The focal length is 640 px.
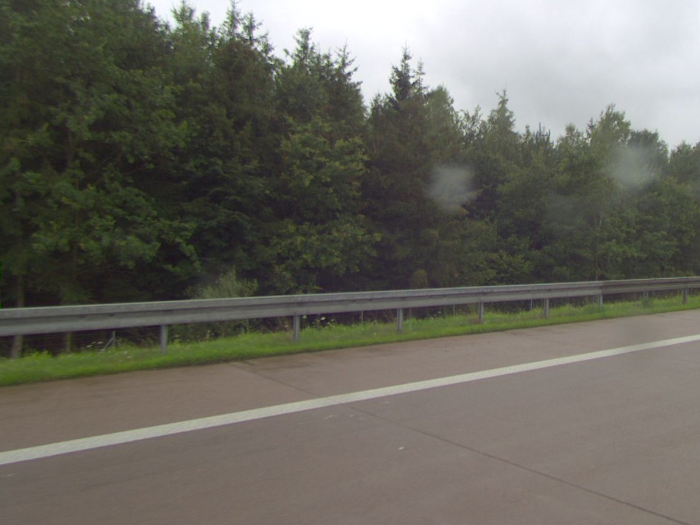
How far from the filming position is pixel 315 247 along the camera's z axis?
25308 mm

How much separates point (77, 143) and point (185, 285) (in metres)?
6.13

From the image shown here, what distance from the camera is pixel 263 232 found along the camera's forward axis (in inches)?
1002

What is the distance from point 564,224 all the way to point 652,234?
6.85m

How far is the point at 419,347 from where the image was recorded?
9.78m

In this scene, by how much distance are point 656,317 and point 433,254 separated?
673 inches

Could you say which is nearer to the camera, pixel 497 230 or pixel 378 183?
pixel 378 183

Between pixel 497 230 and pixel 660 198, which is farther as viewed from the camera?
pixel 660 198

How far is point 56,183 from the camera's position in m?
20.3

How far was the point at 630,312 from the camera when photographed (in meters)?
14.0

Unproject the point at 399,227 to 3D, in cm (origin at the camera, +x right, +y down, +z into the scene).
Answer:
(239, -158, 3032)

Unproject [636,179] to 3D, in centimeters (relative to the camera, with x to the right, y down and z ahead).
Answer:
(1865, -517, 3973)

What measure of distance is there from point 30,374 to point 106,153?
1893cm

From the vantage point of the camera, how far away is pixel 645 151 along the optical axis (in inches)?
2013

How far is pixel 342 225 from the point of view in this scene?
86.4 feet

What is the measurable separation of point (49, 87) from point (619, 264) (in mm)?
30384

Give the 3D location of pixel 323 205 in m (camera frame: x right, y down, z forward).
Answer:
(-0.99, -2.22, 26.15)

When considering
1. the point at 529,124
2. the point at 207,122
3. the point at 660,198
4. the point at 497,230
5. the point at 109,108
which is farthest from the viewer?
the point at 529,124

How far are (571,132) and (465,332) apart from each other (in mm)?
49449

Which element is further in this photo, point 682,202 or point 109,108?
point 682,202

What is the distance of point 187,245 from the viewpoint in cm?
2237

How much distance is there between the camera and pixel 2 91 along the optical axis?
77.1ft

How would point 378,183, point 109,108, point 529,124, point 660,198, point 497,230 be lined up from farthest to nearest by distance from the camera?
point 529,124 → point 660,198 → point 497,230 → point 378,183 → point 109,108
